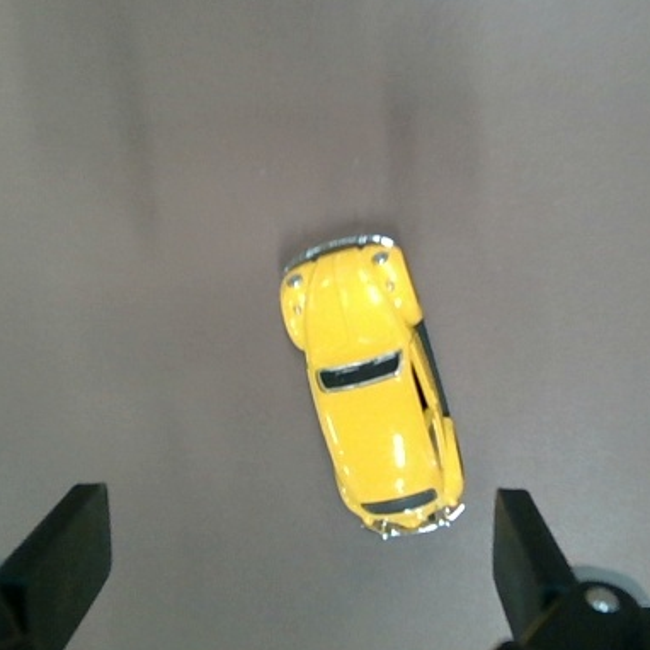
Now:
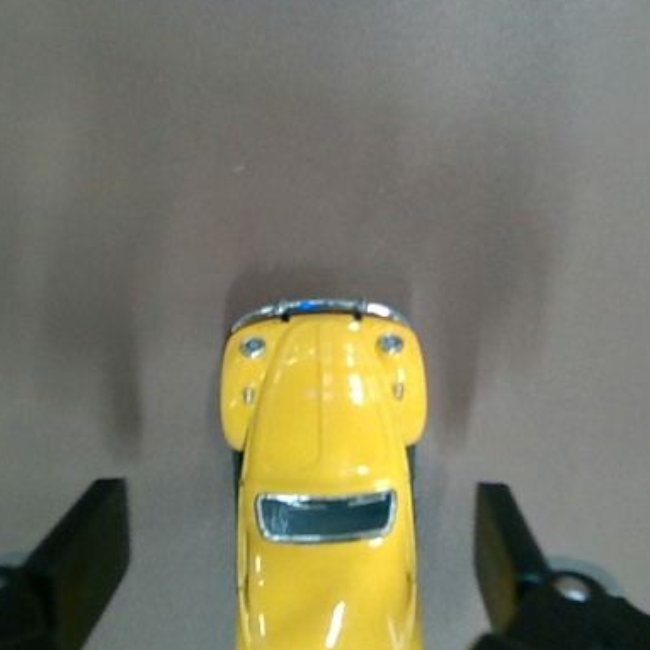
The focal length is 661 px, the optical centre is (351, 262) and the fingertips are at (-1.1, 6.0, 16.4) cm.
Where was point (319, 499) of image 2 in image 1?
[354, 365]
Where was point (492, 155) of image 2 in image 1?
[426, 116]
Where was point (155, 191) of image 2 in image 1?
[214, 198]
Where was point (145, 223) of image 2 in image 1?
[214, 220]
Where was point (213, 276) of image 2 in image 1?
[264, 243]
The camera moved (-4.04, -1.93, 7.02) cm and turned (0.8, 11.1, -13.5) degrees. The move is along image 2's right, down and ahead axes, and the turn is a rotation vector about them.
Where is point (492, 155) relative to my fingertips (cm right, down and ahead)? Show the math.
Same point in image 1: (426, 116)
Lens distortion: small
Corrected for the turn = (426, 116) rotated by (-0.8, -11.1, 13.5) degrees = (329, 133)
Disparity in x = 329 - 492 = -163 px
Pixels from centre = 329 - 351 = -22 px
Depth = (focal length * move right - pixels from centre * move ahead) / disparity = (661 * (-4.04) - (-22) * 7.02) / (-163) = (-2670.44 - (-154.44)) / (-163) = -2516 / (-163) = 15.4 cm
Right of the camera = (x - centre x) * depth / focal length = (492 - 351) * 15.4 / 661 = 3.3 cm
Down from the camera = (y - centre y) * depth / focal length = (155 - 262) * 15.4 / 661 = -2.5 cm
From the fingertips = (right, down, depth) - fingertips = (3.3, -2.5, 15.4) - (-1.1, 6.0, 16.4) = (4.4, -8.5, -1.0) cm
Would the fingertips close on that exact spot? no
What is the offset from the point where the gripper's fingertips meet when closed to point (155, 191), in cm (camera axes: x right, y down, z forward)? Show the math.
Same point in image 1: (214, 198)
Lens distortion: small
Corrected for the turn = (214, 198) rotated by (-0.8, -11.1, 13.5) degrees = (94, 156)
Disparity in x = 94 - 155 = -61 px
Pixels from centre = 94 - 351 = -257 px
Depth = (focal length * move right - pixels from centre * move ahead) / disparity = (661 * (-4.04) - (-257) * 7.02) / (-61) = (-2670.44 - (-1804.14)) / (-61) = -866.3 / (-61) = 14.2 cm
Right of the camera = (x - centre x) * depth / focal length = (155 - 351) * 14.2 / 661 = -4.2 cm
Down from the camera = (y - centre y) * depth / focal length = (191 - 262) * 14.2 / 661 = -1.5 cm
From the fingertips = (right, down, depth) - fingertips = (-4.2, -1.5, 14.2) - (-1.1, 6.0, 16.4) = (-3.1, -7.5, -2.2) cm
Would the fingertips close on that exact spot? no
